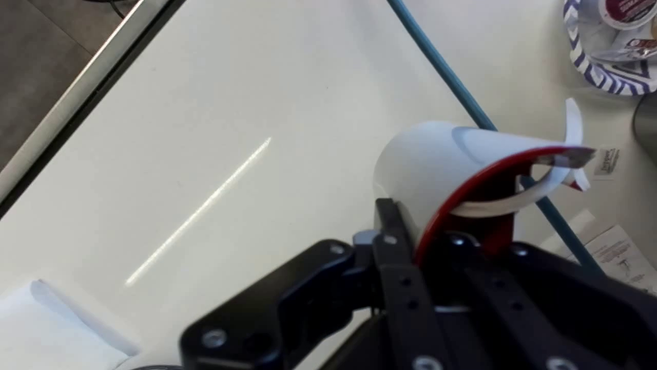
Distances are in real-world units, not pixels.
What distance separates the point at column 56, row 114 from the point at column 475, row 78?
Roughly 15 inches in a straight line.
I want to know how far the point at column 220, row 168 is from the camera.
It's about 14 inches away.
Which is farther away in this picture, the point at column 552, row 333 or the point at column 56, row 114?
My answer is the point at column 56, row 114.
